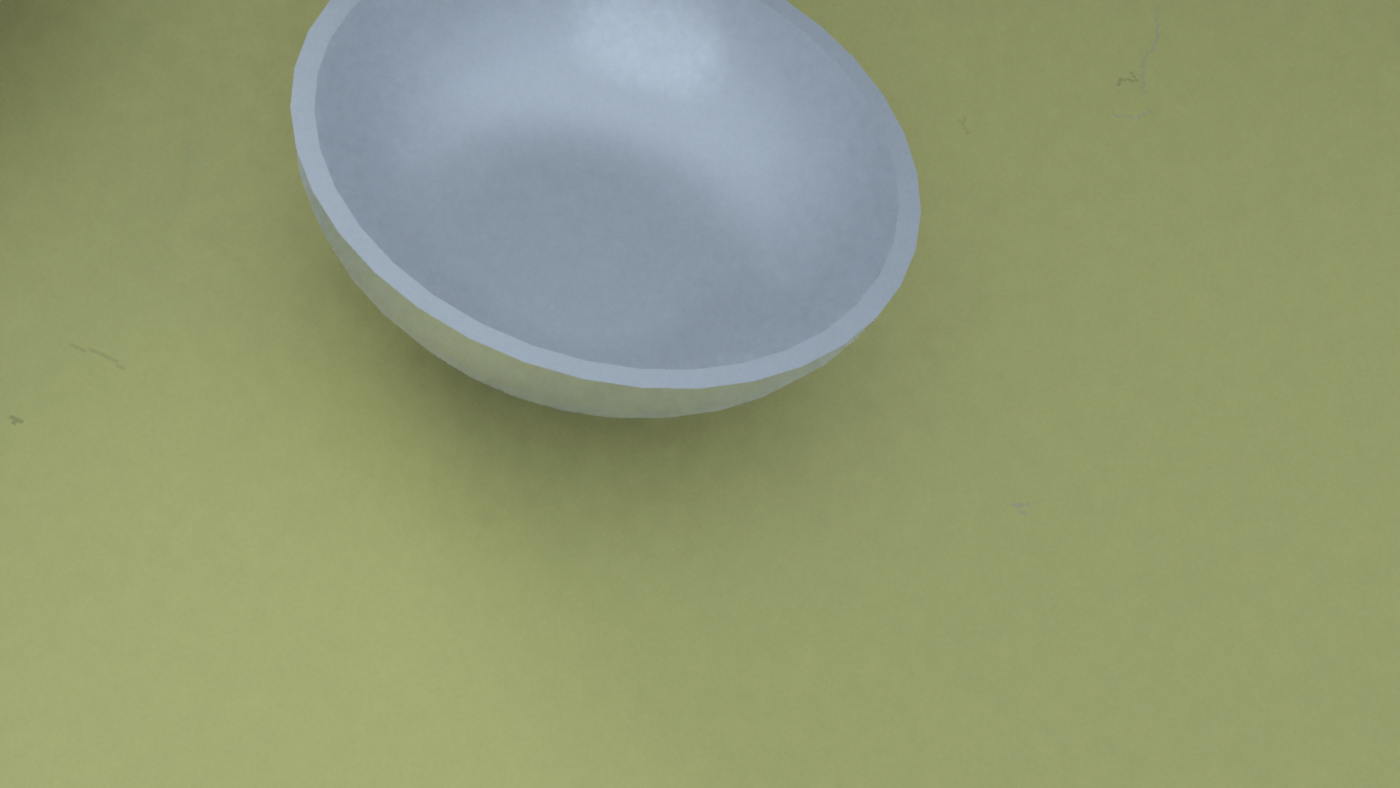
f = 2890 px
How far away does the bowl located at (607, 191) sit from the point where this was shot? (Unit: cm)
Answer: 39.7 centimeters
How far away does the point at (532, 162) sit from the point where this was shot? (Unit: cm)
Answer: 39.7 centimeters
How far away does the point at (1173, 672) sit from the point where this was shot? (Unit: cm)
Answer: 37.2 centimeters
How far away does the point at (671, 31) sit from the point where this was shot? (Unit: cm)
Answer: 40.4 centimeters
